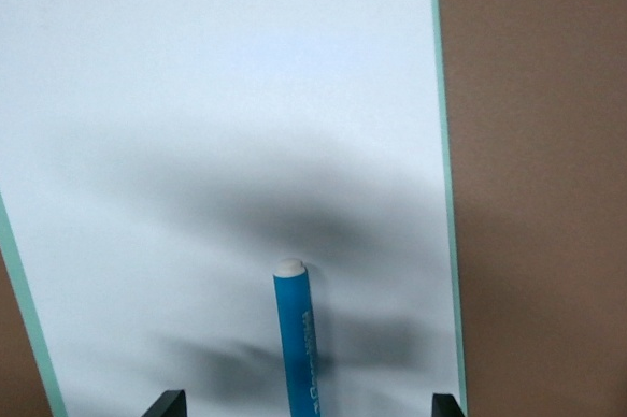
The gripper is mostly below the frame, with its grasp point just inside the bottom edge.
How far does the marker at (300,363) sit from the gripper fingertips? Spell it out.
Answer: four centimetres
